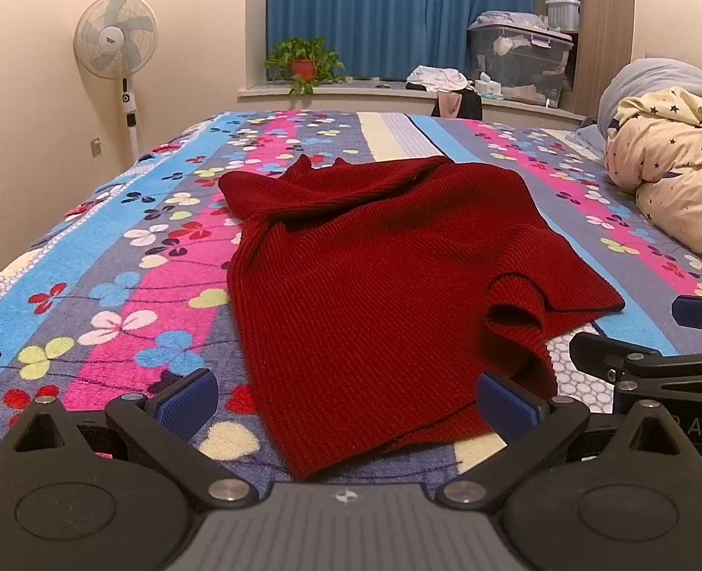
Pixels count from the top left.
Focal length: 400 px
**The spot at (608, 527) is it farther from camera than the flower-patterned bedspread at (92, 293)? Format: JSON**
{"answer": false}

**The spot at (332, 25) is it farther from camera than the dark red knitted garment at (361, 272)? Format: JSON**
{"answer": true}

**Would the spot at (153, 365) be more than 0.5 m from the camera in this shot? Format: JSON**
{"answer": false}

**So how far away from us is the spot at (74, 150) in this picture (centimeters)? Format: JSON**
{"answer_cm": 154.0}

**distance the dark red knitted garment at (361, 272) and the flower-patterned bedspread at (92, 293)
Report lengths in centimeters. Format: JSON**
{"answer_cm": 32.1}

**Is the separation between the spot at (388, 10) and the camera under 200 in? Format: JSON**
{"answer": true}

